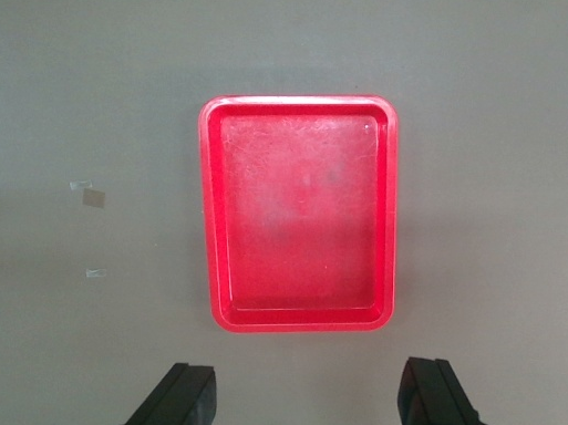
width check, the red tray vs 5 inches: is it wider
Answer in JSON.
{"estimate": true}
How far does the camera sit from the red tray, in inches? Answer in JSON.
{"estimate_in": 23.9}
